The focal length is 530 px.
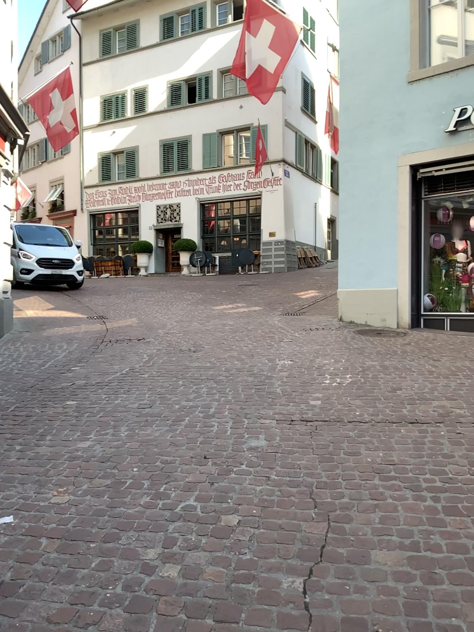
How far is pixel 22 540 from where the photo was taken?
7.99ft

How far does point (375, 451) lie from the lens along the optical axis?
319 cm

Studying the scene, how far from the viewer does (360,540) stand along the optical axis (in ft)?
7.58

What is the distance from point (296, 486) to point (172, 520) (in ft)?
2.28

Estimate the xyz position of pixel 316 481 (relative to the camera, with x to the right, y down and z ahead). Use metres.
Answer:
(0.42, 0.91, 2.87)

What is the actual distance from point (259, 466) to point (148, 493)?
0.67 meters

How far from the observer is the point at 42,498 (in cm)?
281

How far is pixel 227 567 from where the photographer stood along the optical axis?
7.08 ft

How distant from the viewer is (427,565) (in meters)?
2.12

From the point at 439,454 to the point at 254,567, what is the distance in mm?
1498

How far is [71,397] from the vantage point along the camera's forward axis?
4.69 metres

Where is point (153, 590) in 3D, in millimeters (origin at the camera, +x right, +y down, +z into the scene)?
(-330, 1073, 2045)

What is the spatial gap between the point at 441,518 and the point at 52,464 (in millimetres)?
2249

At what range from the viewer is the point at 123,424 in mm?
3922

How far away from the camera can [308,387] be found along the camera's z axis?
465 cm

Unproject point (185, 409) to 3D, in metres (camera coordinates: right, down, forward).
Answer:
(-0.42, 0.77, 4.22)
